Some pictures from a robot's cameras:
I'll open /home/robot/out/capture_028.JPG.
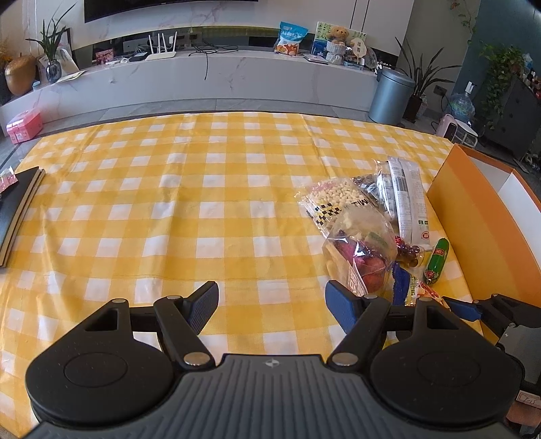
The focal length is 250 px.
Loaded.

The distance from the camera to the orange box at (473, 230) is 28.3 cm.
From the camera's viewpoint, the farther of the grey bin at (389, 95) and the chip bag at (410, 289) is the grey bin.
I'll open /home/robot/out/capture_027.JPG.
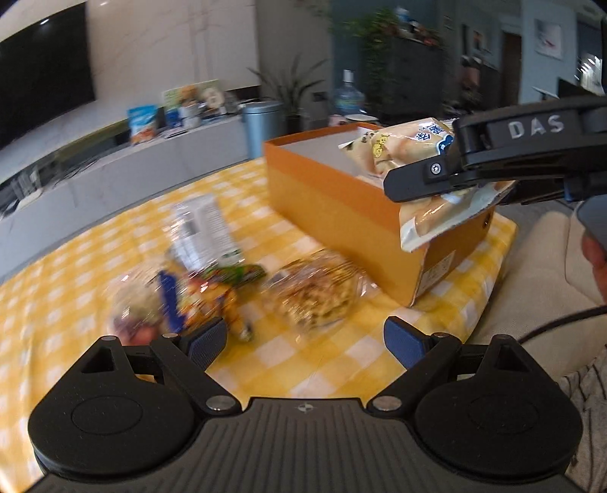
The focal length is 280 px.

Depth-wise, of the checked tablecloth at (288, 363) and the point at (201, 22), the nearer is the checked tablecloth at (288, 363).
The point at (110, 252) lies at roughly 46.3 cm from the camera.
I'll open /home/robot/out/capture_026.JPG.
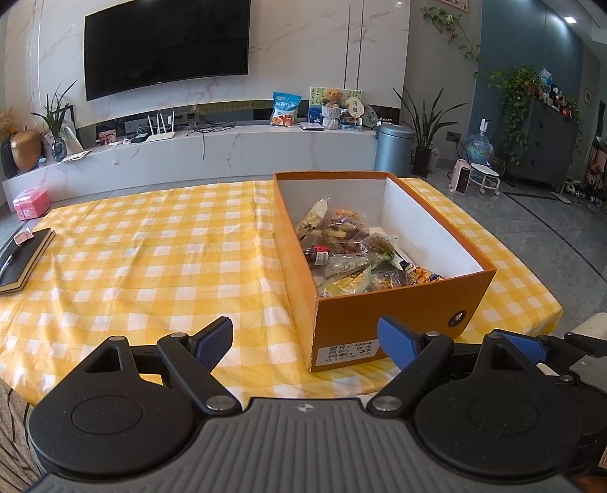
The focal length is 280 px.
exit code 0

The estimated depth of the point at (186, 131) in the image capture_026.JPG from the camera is 176.1 cm.
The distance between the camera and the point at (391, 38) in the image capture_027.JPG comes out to 209.8 cm.
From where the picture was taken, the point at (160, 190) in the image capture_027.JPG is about 165.9 cm away.
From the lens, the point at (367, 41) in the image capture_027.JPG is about 217.5 cm away.
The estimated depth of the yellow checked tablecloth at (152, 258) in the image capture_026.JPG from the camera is 45.8 cm.
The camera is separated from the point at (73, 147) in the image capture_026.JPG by 157.2 cm.
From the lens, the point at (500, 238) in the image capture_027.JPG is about 41.2 cm away.
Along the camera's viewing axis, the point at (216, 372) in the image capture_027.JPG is 27.0 cm out.
